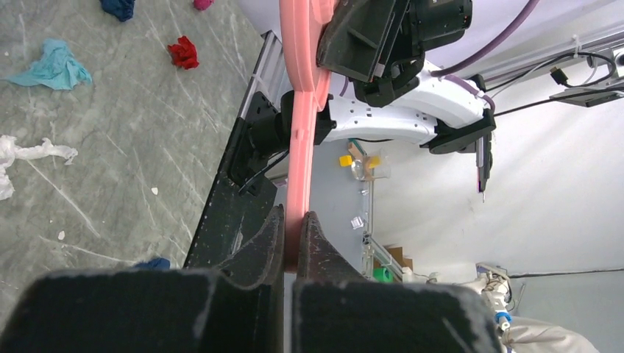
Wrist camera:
from the camera's view, the glossy pink dustpan at pixel column 310, row 87 is, relative to the white scrap at pixel column 26, row 154, on the right.
In this shot, the vertical image direction of the glossy pink dustpan at pixel column 310, row 87 with respect to the white scrap at pixel column 26, row 154 is up.
toward the white scrap at pixel column 26, row 154, the camera-relative depth direction for the glossy pink dustpan at pixel column 310, row 87: farther
